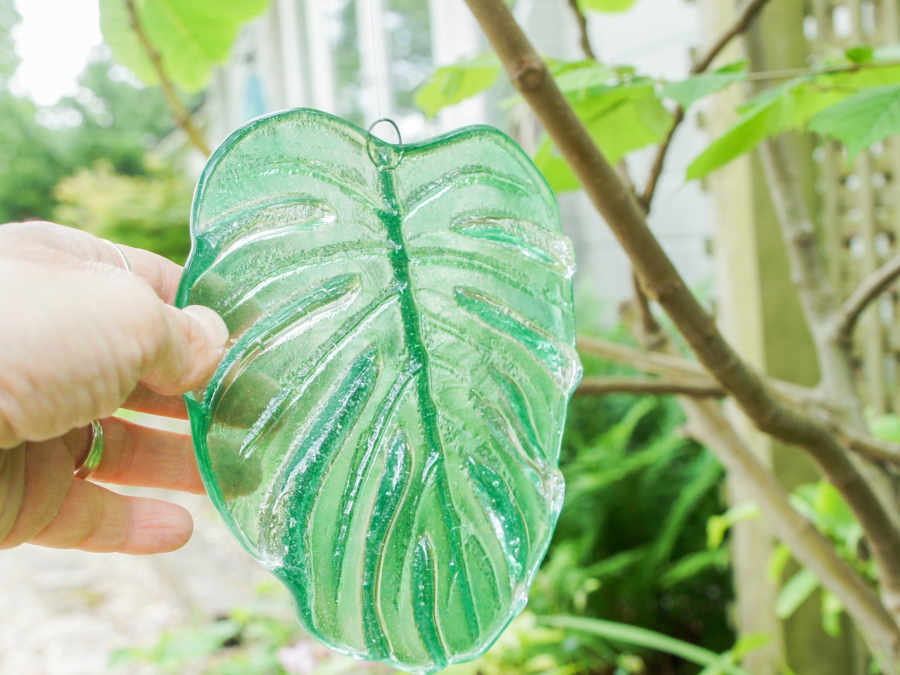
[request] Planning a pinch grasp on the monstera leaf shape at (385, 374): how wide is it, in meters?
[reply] 0.108 meters
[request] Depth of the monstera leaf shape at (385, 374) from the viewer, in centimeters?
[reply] 35.5 centimeters
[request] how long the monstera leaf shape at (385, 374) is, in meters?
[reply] 0.153 meters
